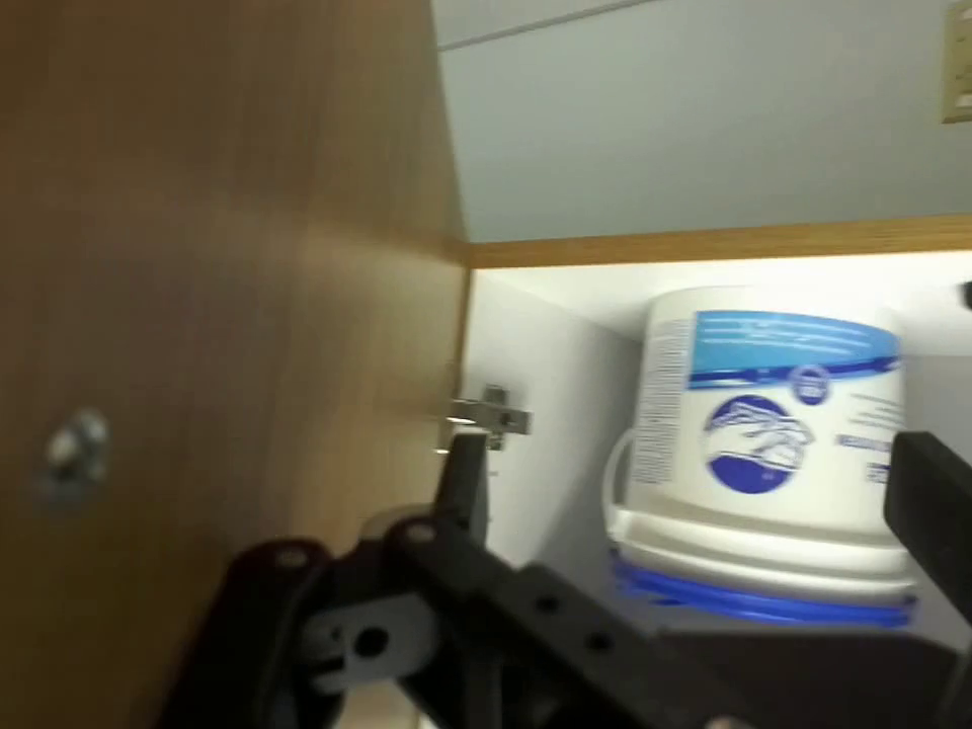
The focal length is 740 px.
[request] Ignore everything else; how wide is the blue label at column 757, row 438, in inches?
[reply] 2.2
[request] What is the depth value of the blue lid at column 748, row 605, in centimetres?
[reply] 41.6
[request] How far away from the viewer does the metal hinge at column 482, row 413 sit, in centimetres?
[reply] 48.5
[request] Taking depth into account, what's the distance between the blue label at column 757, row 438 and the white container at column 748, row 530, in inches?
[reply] 2.1
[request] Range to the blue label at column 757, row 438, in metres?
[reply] 0.429
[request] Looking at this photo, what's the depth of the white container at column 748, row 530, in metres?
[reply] 0.425
